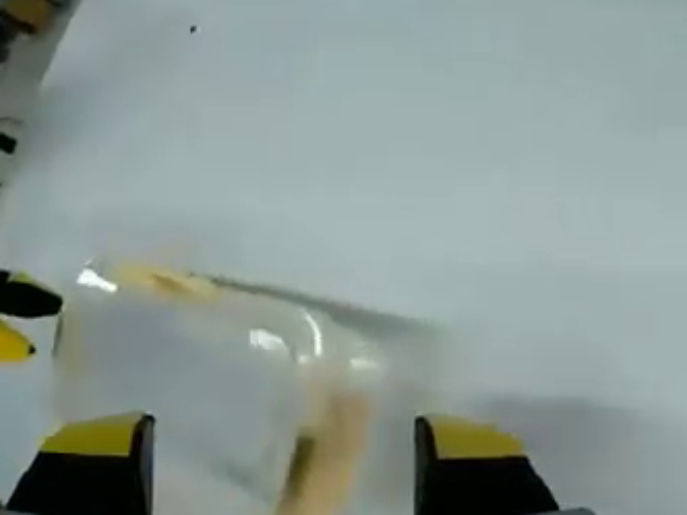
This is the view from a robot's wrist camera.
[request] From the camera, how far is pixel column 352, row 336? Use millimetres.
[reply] 210
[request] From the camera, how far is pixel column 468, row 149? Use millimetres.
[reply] 202
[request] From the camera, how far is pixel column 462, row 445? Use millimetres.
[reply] 92
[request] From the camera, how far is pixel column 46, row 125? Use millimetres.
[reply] 528
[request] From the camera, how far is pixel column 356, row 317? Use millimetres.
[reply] 211
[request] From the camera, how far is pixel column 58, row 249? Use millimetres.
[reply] 392
